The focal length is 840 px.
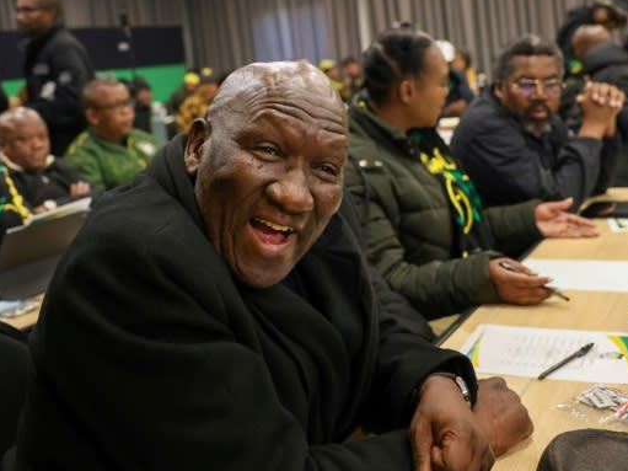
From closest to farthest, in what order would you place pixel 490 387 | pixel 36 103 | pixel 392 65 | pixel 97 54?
pixel 490 387, pixel 392 65, pixel 36 103, pixel 97 54

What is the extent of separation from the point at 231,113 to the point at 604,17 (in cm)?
529

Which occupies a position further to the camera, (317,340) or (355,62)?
(355,62)

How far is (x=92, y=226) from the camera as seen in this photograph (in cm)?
102

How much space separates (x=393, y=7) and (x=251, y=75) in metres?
10.9

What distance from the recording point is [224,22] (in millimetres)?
12797

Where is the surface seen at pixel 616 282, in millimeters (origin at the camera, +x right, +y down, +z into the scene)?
(726, 112, 2002)

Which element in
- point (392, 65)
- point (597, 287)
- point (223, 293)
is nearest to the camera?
point (223, 293)

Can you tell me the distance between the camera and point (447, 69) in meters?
2.49

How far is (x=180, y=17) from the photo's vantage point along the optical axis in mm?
12912

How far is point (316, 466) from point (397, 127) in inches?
60.5

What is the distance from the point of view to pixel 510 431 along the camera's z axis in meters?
1.26

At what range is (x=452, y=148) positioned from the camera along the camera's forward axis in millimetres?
2969

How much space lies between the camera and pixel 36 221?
7.94 feet

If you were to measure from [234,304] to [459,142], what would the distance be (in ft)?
6.63

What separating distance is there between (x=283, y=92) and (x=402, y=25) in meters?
1.64

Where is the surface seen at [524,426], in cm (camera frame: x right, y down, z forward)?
(32, 29, 128)

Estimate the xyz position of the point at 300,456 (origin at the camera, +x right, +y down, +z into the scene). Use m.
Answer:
(-0.02, 0.27, 1.02)

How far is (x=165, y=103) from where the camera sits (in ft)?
35.5

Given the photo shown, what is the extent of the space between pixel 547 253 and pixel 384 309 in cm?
97

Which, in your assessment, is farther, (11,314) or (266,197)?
(11,314)

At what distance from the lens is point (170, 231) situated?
1028 millimetres

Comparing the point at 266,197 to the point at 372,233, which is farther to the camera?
the point at 372,233
